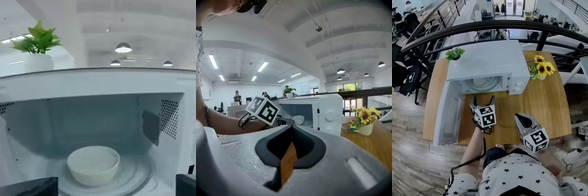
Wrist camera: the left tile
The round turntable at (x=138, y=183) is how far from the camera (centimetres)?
Approximately 23.4 centimetres.

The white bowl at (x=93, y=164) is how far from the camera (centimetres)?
Approximately 23.3 centimetres.

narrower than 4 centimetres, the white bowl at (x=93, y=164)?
No.

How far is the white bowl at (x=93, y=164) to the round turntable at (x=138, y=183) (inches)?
Approximately 3.8 inches.

